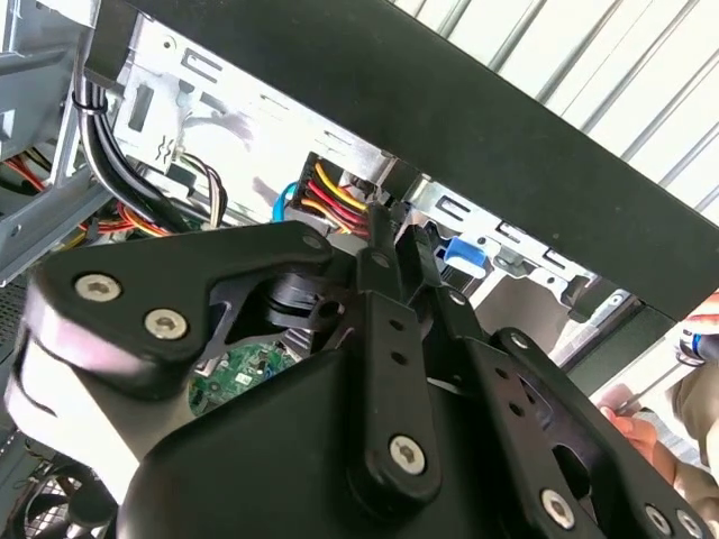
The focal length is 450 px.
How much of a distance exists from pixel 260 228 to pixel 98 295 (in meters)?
0.043

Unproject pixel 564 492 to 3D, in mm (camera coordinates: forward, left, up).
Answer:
(69, -32, -35)

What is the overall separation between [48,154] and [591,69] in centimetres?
36.6

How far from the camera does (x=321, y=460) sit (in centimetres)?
6.5

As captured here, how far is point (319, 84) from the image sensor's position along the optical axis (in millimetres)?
130

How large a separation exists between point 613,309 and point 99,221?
30.8cm

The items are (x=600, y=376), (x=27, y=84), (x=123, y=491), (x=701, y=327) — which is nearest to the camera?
(x=123, y=491)

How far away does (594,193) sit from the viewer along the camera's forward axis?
14.6cm

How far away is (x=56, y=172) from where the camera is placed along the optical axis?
20.4 cm

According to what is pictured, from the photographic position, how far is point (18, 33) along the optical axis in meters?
0.209

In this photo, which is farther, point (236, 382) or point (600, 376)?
point (236, 382)

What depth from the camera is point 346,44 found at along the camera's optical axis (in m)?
0.124

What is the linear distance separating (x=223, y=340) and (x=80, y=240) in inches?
11.40

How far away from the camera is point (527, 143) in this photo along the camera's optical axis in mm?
137

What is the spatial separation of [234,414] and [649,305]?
0.166m

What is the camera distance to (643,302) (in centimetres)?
17.0

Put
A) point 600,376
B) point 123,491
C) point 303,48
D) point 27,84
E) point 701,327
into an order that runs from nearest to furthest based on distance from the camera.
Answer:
point 123,491
point 303,48
point 600,376
point 27,84
point 701,327

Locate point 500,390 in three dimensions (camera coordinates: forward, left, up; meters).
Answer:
(0.087, -0.028, -0.024)

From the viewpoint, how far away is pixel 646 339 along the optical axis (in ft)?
0.581

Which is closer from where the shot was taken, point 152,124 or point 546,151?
point 546,151

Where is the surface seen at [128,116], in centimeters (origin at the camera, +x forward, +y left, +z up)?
(24.4, 12.7, 8.4)
